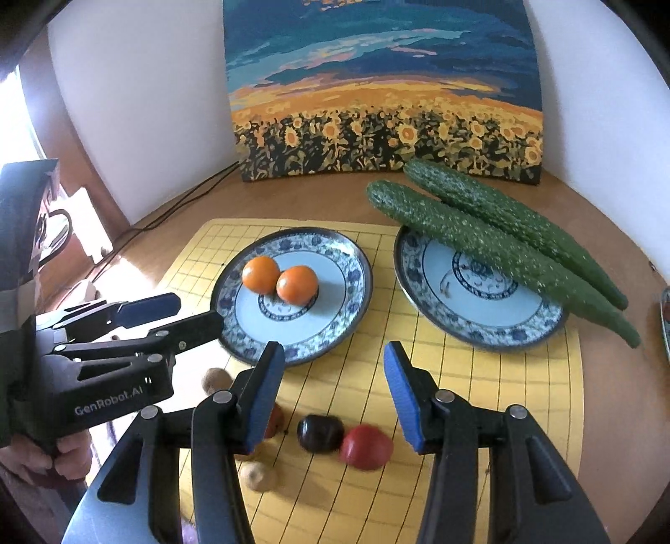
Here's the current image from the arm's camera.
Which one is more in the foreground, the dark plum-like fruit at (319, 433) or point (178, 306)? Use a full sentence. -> In the depth comparison of the dark plum-like fruit at (319, 433) and point (178, 306), the closer one is the dark plum-like fruit at (319, 433).
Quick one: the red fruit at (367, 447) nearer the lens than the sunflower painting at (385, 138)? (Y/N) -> Y.
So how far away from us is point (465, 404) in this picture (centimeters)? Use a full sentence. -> From the viewpoint of this photo, point (465, 404) is 6.8 centimeters away.
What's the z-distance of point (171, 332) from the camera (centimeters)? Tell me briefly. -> Measured from the camera, point (171, 332) is 11.5 centimeters away.
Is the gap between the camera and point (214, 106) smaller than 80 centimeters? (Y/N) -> Y.
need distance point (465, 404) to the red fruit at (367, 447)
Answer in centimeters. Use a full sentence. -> The vector from point (465, 404) to the red fruit at (367, 447) has a length of 7.6 centimeters.
